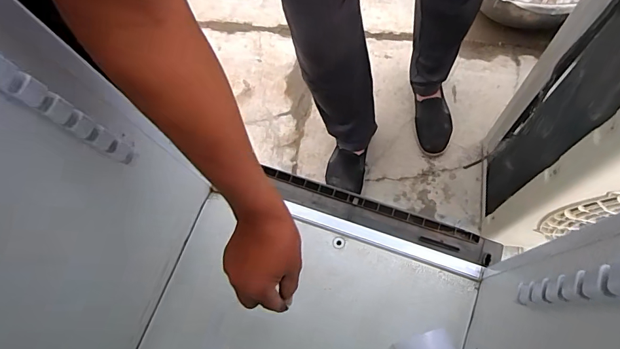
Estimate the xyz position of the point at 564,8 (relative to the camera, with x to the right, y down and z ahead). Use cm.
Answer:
(69.6, -45.4, 105.1)

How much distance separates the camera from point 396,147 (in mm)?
1139

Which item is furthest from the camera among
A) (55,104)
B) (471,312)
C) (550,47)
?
(550,47)

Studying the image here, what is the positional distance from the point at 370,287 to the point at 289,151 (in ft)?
1.95

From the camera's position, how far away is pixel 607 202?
54.4 cm

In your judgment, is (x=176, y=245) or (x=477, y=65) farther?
(x=477, y=65)

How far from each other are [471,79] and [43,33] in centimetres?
107.4

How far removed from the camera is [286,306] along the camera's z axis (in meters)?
0.51

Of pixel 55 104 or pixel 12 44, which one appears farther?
pixel 55 104

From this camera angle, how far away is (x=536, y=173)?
0.67m

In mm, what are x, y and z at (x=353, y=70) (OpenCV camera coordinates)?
(87, -196, 764)

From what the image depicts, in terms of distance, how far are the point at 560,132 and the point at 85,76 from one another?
650 mm

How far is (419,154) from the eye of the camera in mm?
1119

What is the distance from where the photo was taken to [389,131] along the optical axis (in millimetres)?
1159

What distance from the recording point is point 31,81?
37.5 cm

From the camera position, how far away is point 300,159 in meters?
1.16

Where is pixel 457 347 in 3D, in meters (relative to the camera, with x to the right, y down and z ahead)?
(0.237, 0.277, 0.596)

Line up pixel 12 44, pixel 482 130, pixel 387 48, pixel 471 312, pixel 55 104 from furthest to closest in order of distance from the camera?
pixel 387 48 > pixel 482 130 > pixel 471 312 > pixel 55 104 > pixel 12 44

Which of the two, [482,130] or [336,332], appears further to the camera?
[482,130]

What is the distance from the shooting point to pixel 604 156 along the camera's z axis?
48.0cm

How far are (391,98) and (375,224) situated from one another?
0.56 metres

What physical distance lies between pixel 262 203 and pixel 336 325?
338 mm

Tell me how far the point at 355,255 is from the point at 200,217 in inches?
11.87
